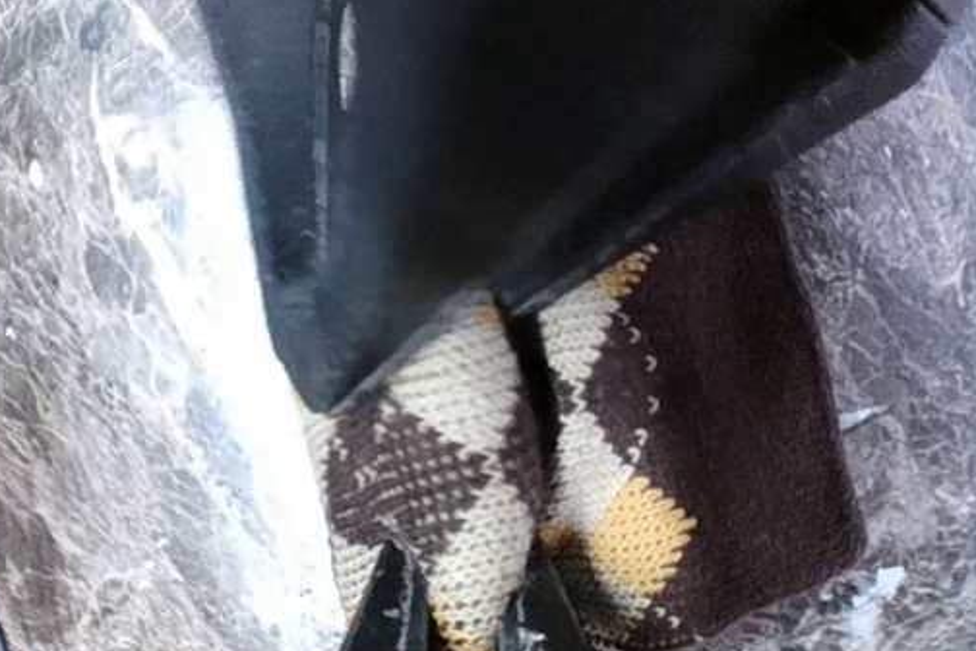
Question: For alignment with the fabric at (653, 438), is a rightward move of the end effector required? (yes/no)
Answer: yes

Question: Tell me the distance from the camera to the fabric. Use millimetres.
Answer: 82 mm

